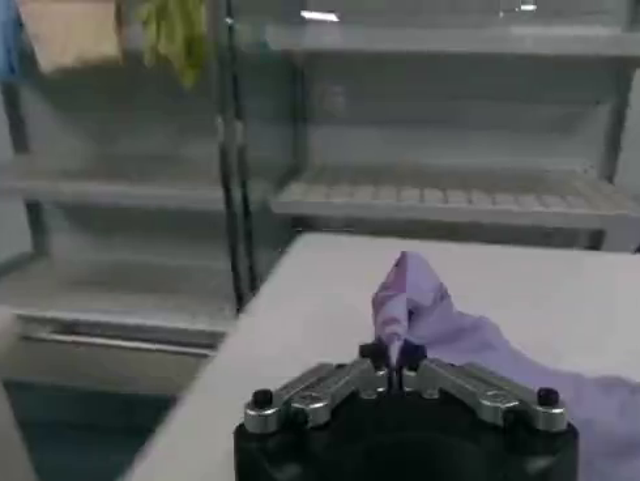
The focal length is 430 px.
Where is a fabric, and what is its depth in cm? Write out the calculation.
Pixel: (72, 28)
Edges: (30, 37), (117, 26)
Size in pixels = √((117 − 30)² + (37 − 26)²) = 88 px
Real size ≈ 19.8 cm
Depth = focal length × real size / size in pixels = 430 × 19.8 / 88 = 96.8 cm
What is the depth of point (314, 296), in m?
0.486
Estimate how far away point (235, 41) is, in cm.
83.9
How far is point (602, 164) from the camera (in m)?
1.272
